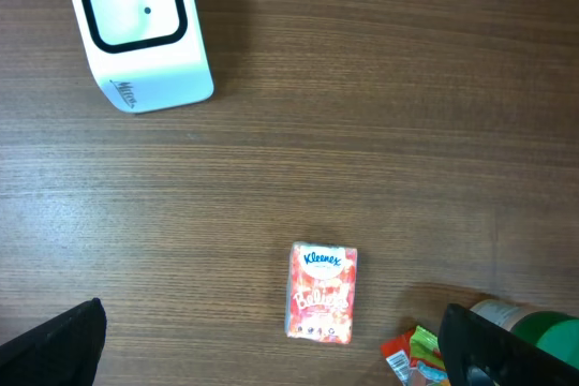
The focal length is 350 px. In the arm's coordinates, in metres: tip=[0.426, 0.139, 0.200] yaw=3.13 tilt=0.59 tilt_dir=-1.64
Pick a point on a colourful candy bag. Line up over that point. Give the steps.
Colourful candy bag: at (416, 354)
Spot straight below the gripper: (264, 272)
Gap right in the image ≈ 0.125 m
Gap up in the image ≈ -0.065 m
Image right, in the arm's axes = (cos(yaw), sin(yaw)) = (cos(3.13), sin(3.13)) = (-1.000, 0.012)
Image up, in the arm's axes = (-sin(yaw), cos(yaw)) = (-0.012, -1.000)
Move = gap right · image right + gap up · image up = 0.125 · (-1.000, 0.012) + (-0.065) · (-0.012, -1.000) = (-0.124, 0.067) m
Goal = tip + move = (0.426, 0.139) + (-0.124, 0.067) = (0.302, 0.206) m
Distance to move = √((-0.124)² + 0.067²) = 0.141 m
Already lined up (within 0.02 m)? 0.141 ≥ 0.02, so no
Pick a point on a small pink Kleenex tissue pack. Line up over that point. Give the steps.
Small pink Kleenex tissue pack: at (323, 292)
Spot straight below the gripper: (264, 272)
Gap right in the image ≈ 0.045 m
Gap up in the image ≈ -0.013 m
Image right, in the arm's axes = (cos(yaw), sin(yaw)) = (cos(3.13), sin(3.13)) = (-1.000, 0.012)
Image up, in the arm's axes = (-sin(yaw), cos(yaw)) = (-0.012, -1.000)
Move = gap right · image right + gap up · image up = 0.045 · (-1.000, 0.012) + (-0.013) · (-0.012, -1.000) = (-0.045, 0.014) m
Goal = tip + move = (0.426, 0.139) + (-0.045, 0.014) = (0.381, 0.153) m
Distance to move = √((-0.045)² + 0.014²) = 0.047 m
Already lined up (within 0.02 m)? 0.047 ≥ 0.02, so no
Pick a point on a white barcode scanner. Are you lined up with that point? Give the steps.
White barcode scanner: at (143, 48)
Spot straight below the gripper: (264, 272)
Gap right in the image ≈ -0.094 m
Gap up in the image ≈ 0.168 m
Image right, in the arm's axes = (cos(yaw), sin(yaw)) = (cos(3.13), sin(3.13)) = (-1.000, 0.012)
Image up, in the arm's axes = (-sin(yaw), cos(yaw)) = (-0.012, -1.000)
Move = gap right · image right + gap up · image up = -0.094 · (-1.000, 0.012) + 0.168 · (-0.012, -1.000) = (0.092, -0.169) m
Goal = tip + move = (0.426, 0.139) + (0.092, -0.169) = (0.518, -0.030) m
Distance to move = √(0.092² + (-0.169)²) = 0.192 m
Lined up (within 0.02 m)? 0.192 ≥ 0.02, so no
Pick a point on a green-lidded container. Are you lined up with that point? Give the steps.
Green-lidded container: at (553, 335)
Spot straight below the gripper: (264, 272)
Gap right in the image ≈ 0.181 m
Gap up in the image ≈ -0.033 m
Image right, in the arm's axes = (cos(yaw), sin(yaw)) = (cos(3.13), sin(3.13)) = (-1.000, 0.012)
Image up, in the arm's axes = (-sin(yaw), cos(yaw)) = (-0.012, -1.000)
Move = gap right · image right + gap up · image up = 0.181 · (-1.000, 0.012) + (-0.033) · (-0.012, -1.000) = (-0.181, 0.035) m
Goal = tip + move = (0.426, 0.139) + (-0.181, 0.035) = (0.245, 0.174) m
Distance to move = √((-0.181)² + 0.035²) = 0.184 m
Lined up (within 0.02 m)? 0.184 ≥ 0.02, so no
